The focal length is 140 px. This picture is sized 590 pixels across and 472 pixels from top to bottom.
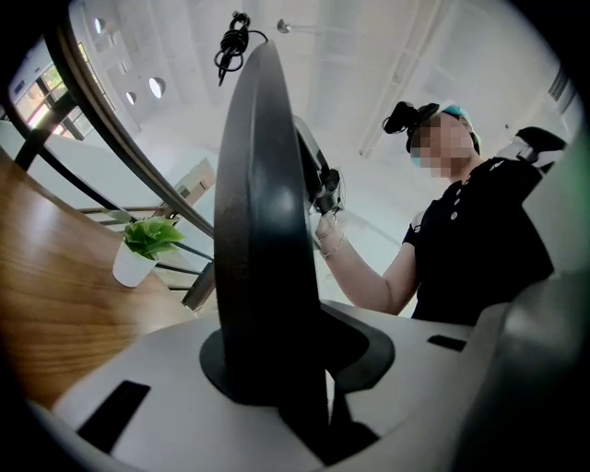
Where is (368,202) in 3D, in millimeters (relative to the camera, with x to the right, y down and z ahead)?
(1083, -433, 1853)

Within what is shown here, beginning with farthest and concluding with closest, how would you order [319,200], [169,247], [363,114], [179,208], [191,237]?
[191,237] > [363,114] > [179,208] > [169,247] > [319,200]

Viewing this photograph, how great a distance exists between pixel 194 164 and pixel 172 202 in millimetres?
3212

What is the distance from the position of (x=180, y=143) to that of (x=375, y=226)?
407.4 centimetres

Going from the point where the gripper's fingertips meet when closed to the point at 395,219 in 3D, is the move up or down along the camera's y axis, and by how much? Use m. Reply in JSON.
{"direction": "up", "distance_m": 0.232}

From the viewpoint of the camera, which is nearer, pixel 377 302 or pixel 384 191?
pixel 377 302

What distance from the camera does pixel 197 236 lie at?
301.3 cm

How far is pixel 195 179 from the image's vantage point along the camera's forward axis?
301.8 centimetres

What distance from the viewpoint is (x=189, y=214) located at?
0.701 meters

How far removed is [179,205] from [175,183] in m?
3.073

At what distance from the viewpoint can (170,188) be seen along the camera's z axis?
51.2 cm

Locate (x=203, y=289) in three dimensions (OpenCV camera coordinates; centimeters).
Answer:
(-94.9, 60.0, 125.4)

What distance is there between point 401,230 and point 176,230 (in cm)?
232.9

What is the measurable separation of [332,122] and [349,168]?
3.170 feet

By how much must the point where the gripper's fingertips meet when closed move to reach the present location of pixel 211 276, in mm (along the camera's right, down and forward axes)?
(-864, 408, 1186)

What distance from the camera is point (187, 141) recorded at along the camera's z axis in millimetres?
2260

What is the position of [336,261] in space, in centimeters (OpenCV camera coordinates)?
(7.9, 5.3, 24.4)

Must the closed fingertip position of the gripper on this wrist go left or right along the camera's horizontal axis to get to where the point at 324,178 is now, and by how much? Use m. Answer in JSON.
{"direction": "right", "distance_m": 0.041}

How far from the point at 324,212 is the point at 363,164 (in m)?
2.451

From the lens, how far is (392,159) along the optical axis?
2.054 m

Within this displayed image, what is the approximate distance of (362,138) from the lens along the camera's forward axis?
77.61 inches

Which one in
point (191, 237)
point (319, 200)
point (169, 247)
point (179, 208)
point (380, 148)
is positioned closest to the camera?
point (319, 200)

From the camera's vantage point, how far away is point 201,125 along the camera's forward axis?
7.817ft

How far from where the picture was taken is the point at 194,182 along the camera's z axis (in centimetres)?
303.8

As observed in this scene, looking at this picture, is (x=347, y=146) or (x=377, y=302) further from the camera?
(x=347, y=146)

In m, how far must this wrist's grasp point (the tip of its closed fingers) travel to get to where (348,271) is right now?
0.171

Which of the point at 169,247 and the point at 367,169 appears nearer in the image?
the point at 169,247
